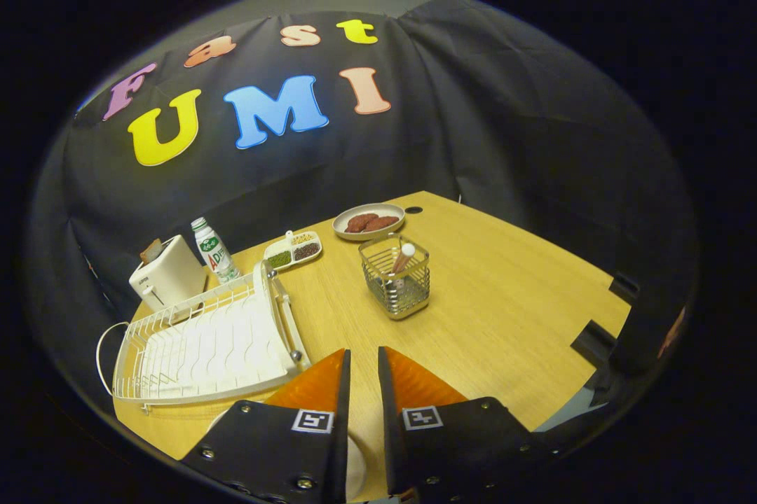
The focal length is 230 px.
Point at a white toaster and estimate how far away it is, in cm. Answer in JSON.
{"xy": [169, 275], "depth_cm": 33.5}
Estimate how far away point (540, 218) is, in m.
0.662
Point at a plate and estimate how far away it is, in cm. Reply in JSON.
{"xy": [383, 208], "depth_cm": 62.5}
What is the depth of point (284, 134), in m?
0.626
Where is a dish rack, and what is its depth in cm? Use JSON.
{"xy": [209, 351], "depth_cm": 29.9}
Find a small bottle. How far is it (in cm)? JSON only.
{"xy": [215, 254], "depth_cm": 41.7}
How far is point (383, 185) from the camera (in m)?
0.845
